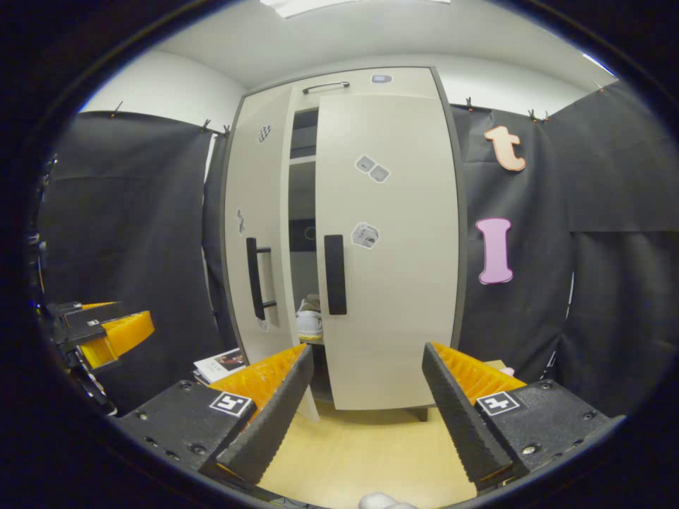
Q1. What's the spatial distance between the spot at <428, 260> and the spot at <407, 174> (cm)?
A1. Best guess: 16.7 cm.

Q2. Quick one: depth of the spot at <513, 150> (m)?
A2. Looks like 0.705 m.

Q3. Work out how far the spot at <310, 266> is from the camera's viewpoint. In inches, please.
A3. I'd say 30.4 in.

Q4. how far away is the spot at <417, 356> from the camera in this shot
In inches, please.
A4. 14.6 in or so.

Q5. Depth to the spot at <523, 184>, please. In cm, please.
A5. Around 70.8 cm.

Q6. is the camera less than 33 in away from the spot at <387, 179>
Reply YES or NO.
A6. YES

